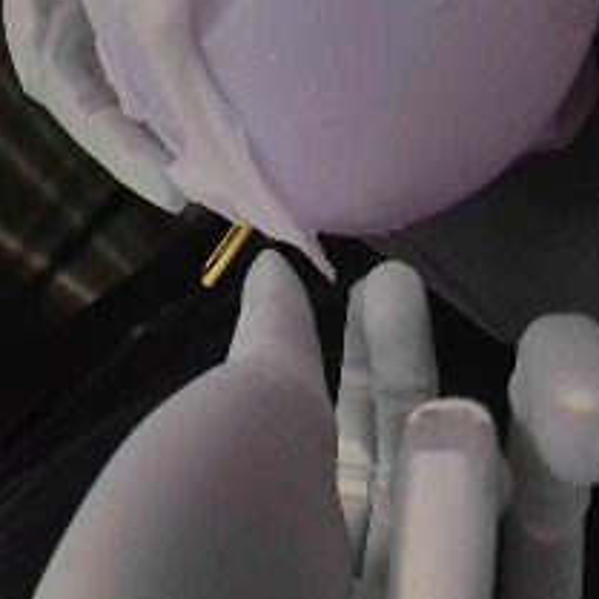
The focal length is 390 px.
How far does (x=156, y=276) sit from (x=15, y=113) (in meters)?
0.55

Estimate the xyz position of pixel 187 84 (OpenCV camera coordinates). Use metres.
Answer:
(-0.025, -0.040, 0.085)

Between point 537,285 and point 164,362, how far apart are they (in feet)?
3.07

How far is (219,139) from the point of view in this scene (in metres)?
0.09

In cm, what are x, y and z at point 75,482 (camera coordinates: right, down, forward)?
(-56.7, 35.1, 83.4)

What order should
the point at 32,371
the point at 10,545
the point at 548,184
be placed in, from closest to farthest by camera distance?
the point at 548,184, the point at 10,545, the point at 32,371

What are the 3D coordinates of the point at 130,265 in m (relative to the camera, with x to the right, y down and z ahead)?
(-0.488, -0.093, 1.078)

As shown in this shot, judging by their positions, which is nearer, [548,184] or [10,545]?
[548,184]

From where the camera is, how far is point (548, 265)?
18.7 cm

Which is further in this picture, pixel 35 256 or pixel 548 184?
pixel 35 256

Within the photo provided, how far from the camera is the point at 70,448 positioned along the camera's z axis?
94.2 cm

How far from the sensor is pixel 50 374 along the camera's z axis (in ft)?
3.44

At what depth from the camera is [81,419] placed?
1.00 metres

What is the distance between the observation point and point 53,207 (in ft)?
3.13

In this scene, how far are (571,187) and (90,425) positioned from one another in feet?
3.70

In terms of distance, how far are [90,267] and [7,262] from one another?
249 millimetres

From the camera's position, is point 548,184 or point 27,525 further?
point 27,525

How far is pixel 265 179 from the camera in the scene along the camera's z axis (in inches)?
3.97

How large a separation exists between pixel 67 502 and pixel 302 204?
990 millimetres

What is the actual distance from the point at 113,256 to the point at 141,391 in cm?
33.5

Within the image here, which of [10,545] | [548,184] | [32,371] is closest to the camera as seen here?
[548,184]

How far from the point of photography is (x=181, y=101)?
8.8 cm

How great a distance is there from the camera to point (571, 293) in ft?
0.58
